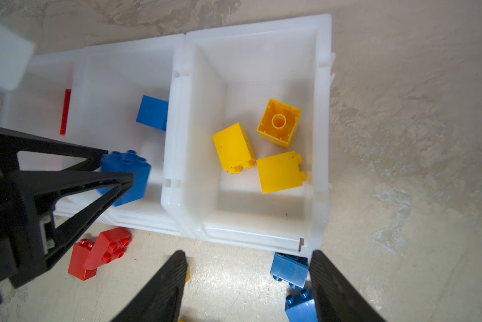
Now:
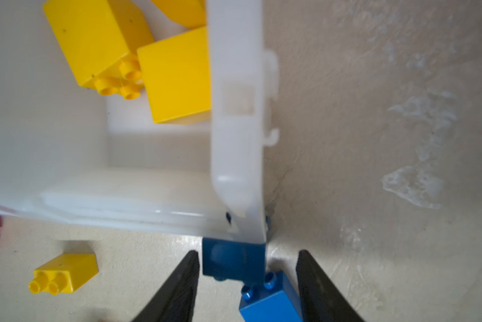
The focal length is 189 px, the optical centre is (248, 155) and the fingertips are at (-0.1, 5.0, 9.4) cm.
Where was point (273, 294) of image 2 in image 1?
[306, 301]
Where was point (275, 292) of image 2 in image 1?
[307, 300]
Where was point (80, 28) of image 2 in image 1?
[229, 146]
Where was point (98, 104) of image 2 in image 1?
[217, 174]
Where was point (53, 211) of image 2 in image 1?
[205, 232]
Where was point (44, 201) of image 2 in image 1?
[204, 226]
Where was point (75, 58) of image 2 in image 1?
[224, 159]
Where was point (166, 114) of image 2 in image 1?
[269, 189]
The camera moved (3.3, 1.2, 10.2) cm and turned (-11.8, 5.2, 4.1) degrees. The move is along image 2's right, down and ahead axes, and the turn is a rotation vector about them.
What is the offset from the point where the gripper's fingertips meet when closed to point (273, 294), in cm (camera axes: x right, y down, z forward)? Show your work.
Same point in image 1: (306, 301)
Lens distortion: small, but non-square pixels can throw off triangulation
Estimated depth ≈ 11.1 cm
Right of the camera ≈ 1.5 cm
Down from the camera ≈ 7.6 cm
Offset = (right, down, depth) - fingertips = (1.5, 7.6, 11.1) - (-0.1, 5.0, 9.4) = (1.6, 2.6, 1.7) cm
Between the fingers? no
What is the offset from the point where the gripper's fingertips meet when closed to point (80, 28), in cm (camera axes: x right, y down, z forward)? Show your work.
Same point in image 1: (229, 146)
Lens distortion: small
Corrected for the turn = (229, 146) rotated by (11.8, -5.2, -4.1) degrees = (208, 108)
Shift in x = 208 - 80 = 128 px
Pixels from centre = 208 - 248 = -40 px
Depth = (focal length · move right - pixels from centre · move ahead) / shift = (189 · 3.3 - (-40) · 10.2) / 128 = (623.7 - (-408)) / 128 = 1031.7 / 128 = 8.1 cm
Right of the camera ≈ -7.2 cm
Down from the camera ≈ -5.1 cm
Offset = (right, down, depth) - fingertips = (-7.2, -5.1, 8.1) - (-0.1, 5.0, 9.4) = (-7.1, -10.1, -1.3) cm
Between the fingers? no
